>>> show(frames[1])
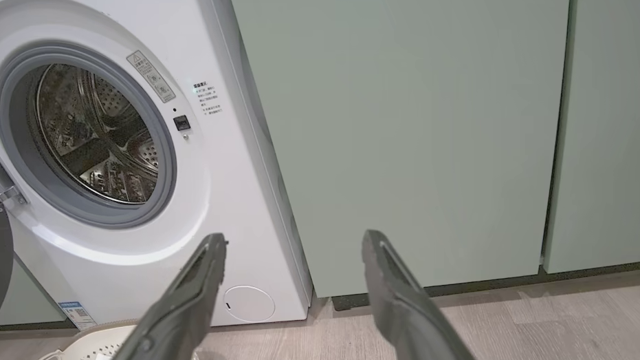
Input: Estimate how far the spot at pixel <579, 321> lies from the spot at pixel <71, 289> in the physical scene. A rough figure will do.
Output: Approximately 104 cm
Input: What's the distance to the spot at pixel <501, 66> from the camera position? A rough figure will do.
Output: Approximately 47 cm
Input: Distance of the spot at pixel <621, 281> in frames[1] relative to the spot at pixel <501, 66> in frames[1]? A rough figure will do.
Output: Approximately 54 cm
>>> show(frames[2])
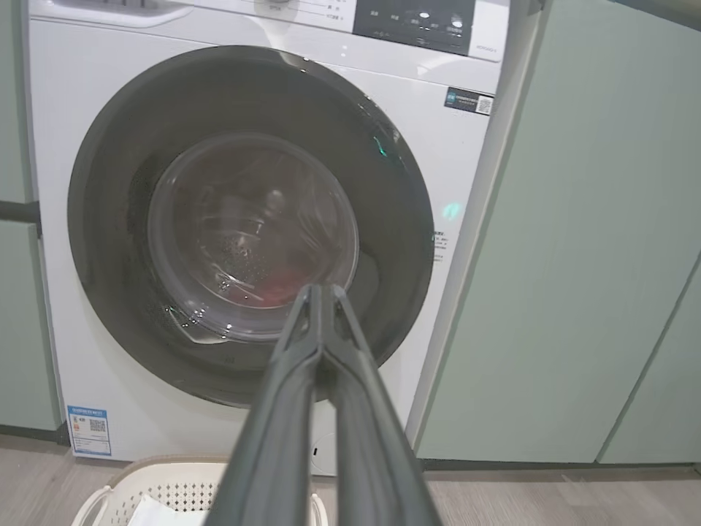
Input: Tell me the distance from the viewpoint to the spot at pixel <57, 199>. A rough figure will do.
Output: Approximately 46 cm
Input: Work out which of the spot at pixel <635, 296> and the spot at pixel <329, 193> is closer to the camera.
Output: The spot at pixel <329, 193>
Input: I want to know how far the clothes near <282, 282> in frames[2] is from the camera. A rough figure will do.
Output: Approximately 58 cm
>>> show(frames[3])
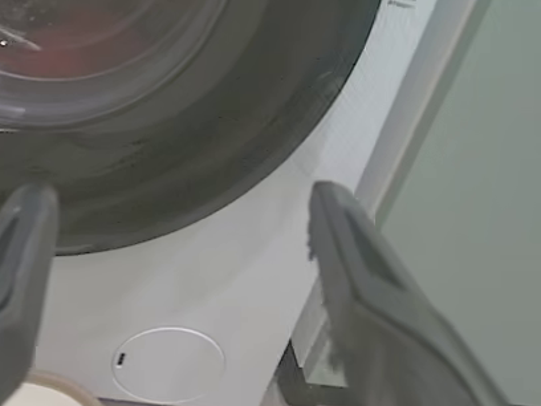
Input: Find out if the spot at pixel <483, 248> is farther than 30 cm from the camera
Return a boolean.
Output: True
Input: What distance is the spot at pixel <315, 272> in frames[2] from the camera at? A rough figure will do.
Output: Approximately 56 cm
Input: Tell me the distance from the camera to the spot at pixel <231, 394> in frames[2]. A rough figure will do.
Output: Approximately 56 cm
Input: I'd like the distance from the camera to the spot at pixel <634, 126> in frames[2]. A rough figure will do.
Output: Approximately 53 cm
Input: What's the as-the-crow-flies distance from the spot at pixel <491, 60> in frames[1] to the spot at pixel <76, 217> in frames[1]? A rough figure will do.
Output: Approximately 77 cm
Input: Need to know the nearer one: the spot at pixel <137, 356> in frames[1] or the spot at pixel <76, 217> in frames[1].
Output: The spot at pixel <137, 356> in frames[1]
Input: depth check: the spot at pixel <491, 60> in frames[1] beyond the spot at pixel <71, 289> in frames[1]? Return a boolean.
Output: False
